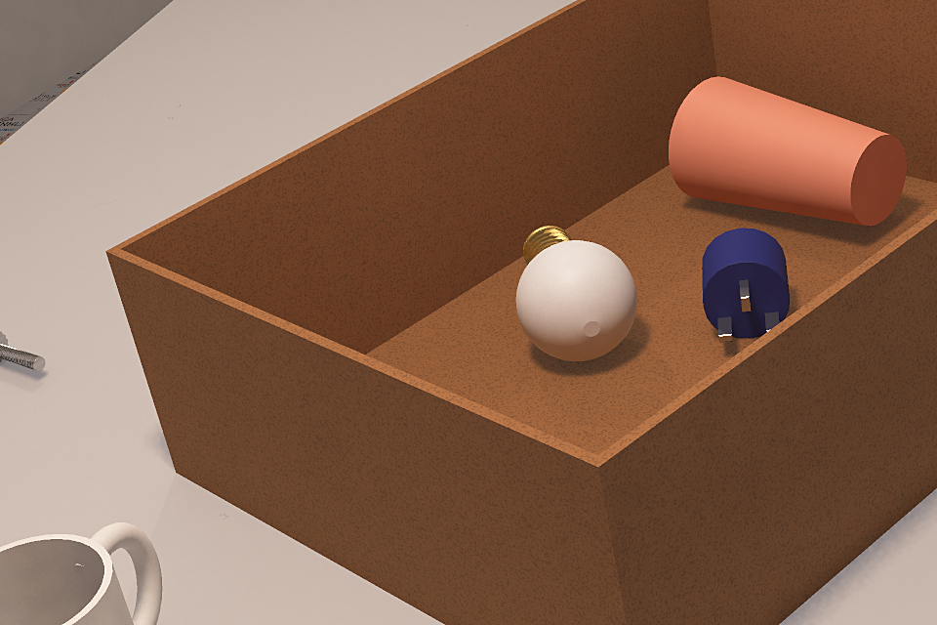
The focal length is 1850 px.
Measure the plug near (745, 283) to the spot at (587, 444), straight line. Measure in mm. Straight line: 109mm.
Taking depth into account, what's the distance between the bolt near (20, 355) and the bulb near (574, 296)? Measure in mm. Approximately 312mm.
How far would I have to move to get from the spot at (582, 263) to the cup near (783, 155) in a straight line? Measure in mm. They're about 139mm apart.
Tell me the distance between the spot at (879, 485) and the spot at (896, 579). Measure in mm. Close to 38mm.
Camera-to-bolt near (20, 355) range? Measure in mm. The depth is 973mm.
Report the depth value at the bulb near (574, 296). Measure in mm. 850mm or so.
